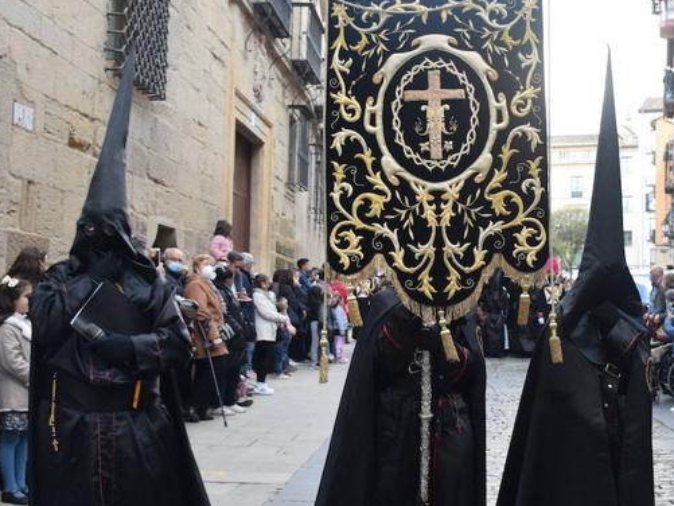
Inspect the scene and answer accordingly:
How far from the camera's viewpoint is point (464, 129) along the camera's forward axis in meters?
4.36

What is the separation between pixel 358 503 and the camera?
4.10 m

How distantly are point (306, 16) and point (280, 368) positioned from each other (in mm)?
7153

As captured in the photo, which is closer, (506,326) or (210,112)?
(210,112)

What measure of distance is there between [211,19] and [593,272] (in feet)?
33.7

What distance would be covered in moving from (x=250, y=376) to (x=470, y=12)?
38.8 ft

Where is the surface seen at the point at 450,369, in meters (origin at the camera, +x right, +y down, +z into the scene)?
(0.46, 0.47, 4.16)

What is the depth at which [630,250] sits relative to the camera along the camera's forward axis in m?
70.9

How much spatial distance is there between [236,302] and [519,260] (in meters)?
7.97

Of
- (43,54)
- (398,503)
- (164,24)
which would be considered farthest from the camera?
(164,24)

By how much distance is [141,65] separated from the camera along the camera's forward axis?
10524 millimetres

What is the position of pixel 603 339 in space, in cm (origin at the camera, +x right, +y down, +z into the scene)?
(109, 36, 416)

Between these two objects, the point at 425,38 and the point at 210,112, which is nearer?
the point at 425,38

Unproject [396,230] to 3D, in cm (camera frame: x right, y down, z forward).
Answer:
(25, -9, 433)

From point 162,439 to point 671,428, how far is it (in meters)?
7.63

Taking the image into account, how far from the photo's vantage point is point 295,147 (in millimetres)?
20215

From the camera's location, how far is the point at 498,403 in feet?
43.0

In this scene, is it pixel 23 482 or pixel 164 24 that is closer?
pixel 23 482

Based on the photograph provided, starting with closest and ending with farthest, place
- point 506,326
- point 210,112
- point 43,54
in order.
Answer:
1. point 43,54
2. point 210,112
3. point 506,326

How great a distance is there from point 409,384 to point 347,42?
4.91 ft

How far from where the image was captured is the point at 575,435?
4.00 metres

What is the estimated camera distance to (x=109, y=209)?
475cm

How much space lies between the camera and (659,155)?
44.6 m
